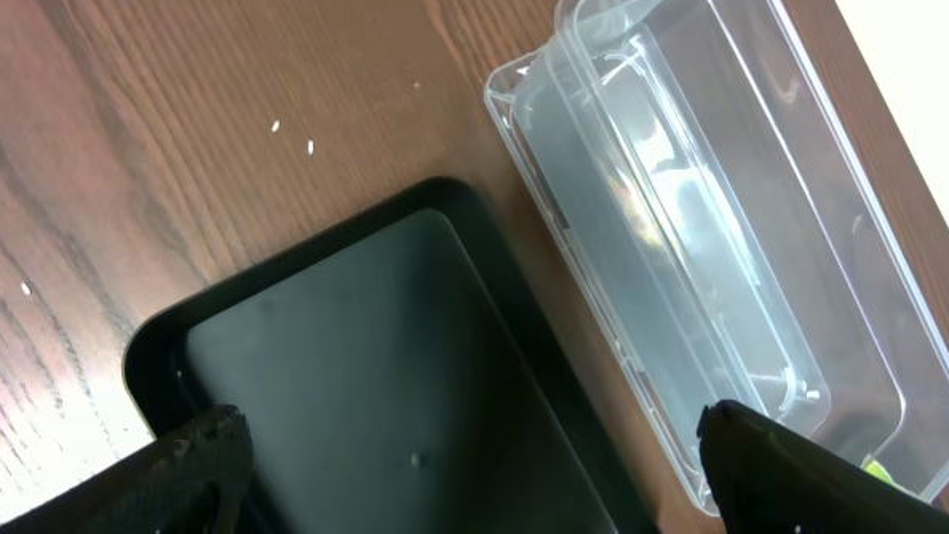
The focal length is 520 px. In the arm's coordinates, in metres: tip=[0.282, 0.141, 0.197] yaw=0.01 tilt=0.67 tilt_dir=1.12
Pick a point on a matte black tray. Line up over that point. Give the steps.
Matte black tray: at (374, 342)
Spot straight below the gripper: (347, 354)
Gap right in the picture ≈ 0.014 m
Gap up in the picture ≈ 0.006 m
Picture right, in the arm's axes = (cos(yaw), sin(yaw)) = (cos(0.01), sin(0.01)) = (1.000, 0.010)
Picture up, in the arm's axes = (-sin(yaw), cos(yaw)) = (-0.010, 1.000)
Move = gap right · picture right + gap up · picture up = 0.014 · (1.000, 0.010) + 0.006 · (-0.010, 1.000) = (0.014, 0.006) m
Target = tip + move = (0.282, 0.141) + (0.014, 0.006) = (0.296, 0.147) m
Length of the move = √(0.014² + 0.006²) = 0.015 m
Lined up before the move (within 0.02 m)? 0.015 < 0.02, so yes
